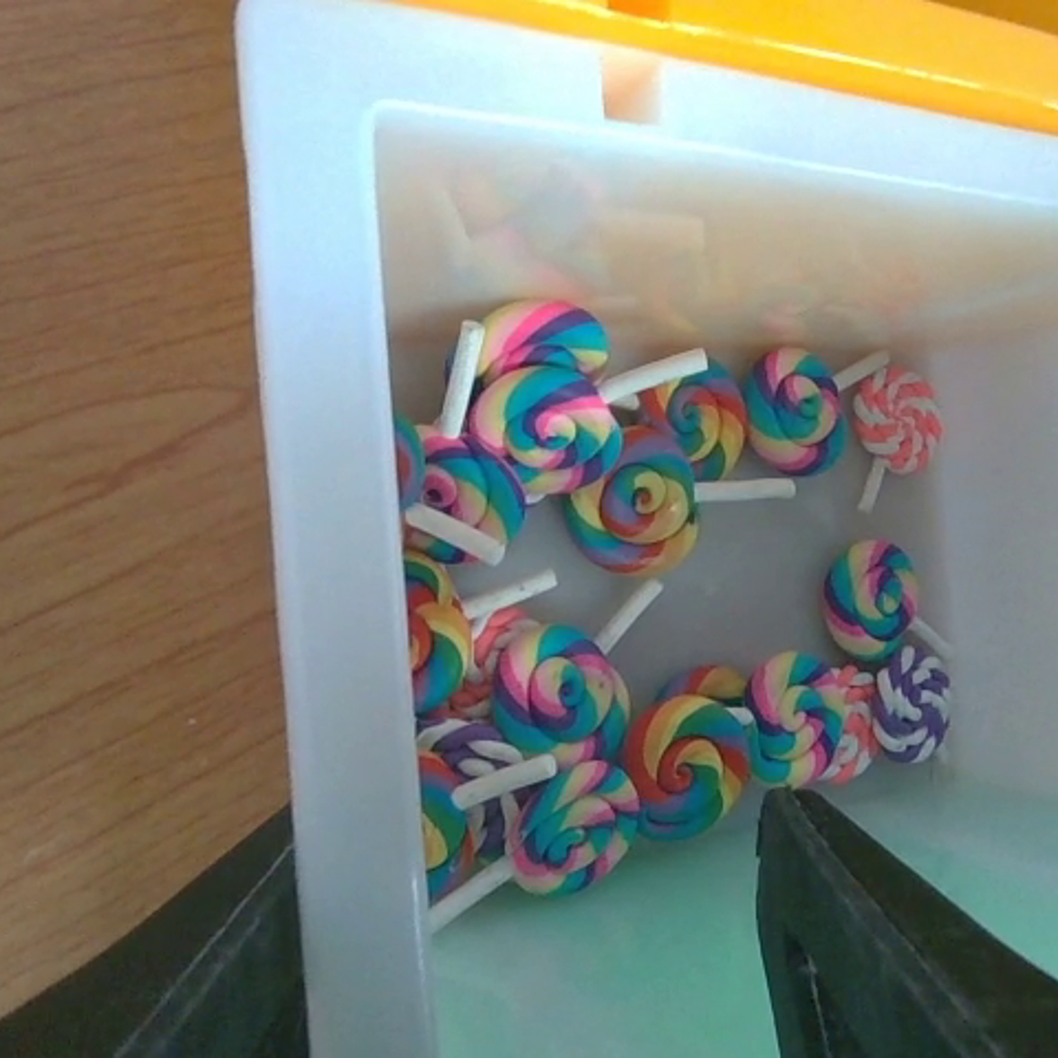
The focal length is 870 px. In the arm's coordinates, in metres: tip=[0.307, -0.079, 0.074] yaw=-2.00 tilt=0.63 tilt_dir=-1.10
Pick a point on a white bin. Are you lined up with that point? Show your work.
White bin: pixel (847, 225)
Where the gripper would land if lowered straight down: (451, 766)
Gap right in the picture ≈ 0.037 m
Gap up in the picture ≈ 0.074 m
Picture right, in the arm's axes = (cos(yaw), sin(yaw)) = (cos(-2.00), sin(-2.00)) = (-0.416, -0.909)
Picture up, in the arm's axes = (-sin(yaw), cos(yaw)) = (0.909, -0.416)
Move = gap right · picture right + gap up · picture up = 0.037 · (-0.416, -0.909) + 0.074 · (0.909, -0.416) = (0.052, -0.064) m
Target = tip + move = (0.307, -0.079) + (0.052, -0.064) = (0.359, -0.143) m
Length of the move = √(0.052² + (-0.064)²) = 0.082 m
Lined up (within 0.02 m)? 0.082 ≥ 0.02, so no
